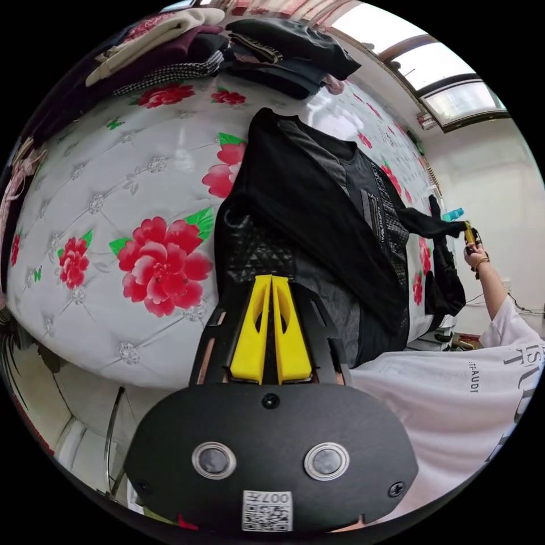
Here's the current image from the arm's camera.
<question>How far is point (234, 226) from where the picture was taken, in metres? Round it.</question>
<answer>roughly 0.16 metres</answer>
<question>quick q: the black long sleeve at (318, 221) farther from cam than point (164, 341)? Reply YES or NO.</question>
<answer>YES</answer>
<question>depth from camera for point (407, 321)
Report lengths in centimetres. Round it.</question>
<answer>roughly 34 centimetres</answer>
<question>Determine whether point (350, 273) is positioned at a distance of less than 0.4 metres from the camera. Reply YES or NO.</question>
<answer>YES</answer>
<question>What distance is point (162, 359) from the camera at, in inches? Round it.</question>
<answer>roughly 6 inches</answer>
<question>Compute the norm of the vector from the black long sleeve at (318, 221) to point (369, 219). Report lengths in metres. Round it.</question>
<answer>roughly 0.15 metres</answer>
